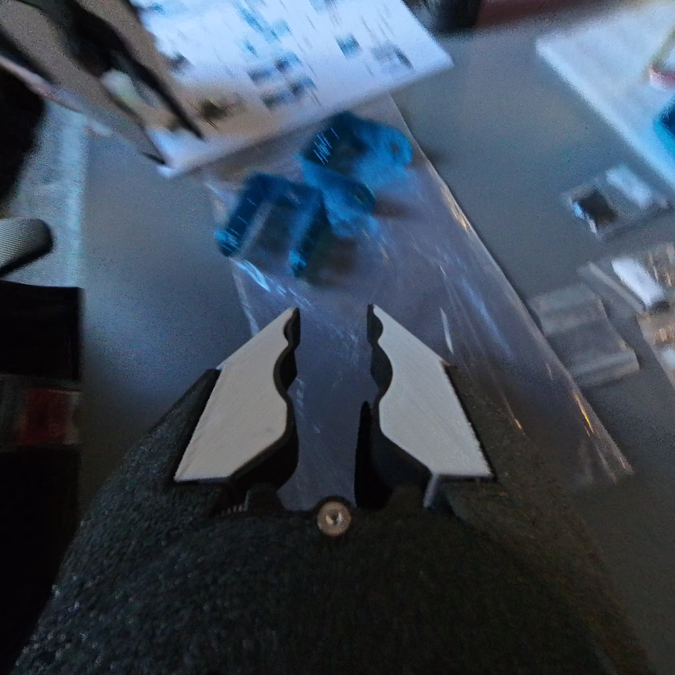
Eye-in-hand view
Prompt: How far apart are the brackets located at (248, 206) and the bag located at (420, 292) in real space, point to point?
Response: about 13.9 cm

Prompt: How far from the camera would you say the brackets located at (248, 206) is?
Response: about 20.8 cm

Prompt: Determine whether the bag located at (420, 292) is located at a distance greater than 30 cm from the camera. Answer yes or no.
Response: no

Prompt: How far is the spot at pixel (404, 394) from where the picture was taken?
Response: about 8.3 cm

